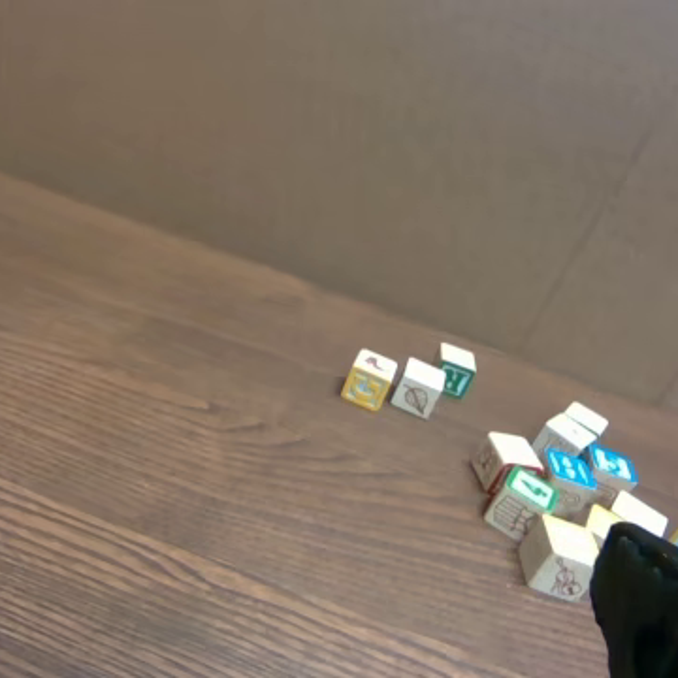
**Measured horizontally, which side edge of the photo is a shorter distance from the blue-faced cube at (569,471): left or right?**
right

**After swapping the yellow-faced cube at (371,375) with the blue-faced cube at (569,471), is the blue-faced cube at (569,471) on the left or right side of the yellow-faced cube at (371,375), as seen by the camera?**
left

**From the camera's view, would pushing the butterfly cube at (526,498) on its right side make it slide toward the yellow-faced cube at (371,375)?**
yes

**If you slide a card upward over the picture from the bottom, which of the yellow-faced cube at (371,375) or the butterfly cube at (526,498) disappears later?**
the yellow-faced cube

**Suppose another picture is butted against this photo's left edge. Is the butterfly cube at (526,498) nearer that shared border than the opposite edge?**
no

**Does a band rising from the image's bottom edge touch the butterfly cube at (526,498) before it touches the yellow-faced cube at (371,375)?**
yes

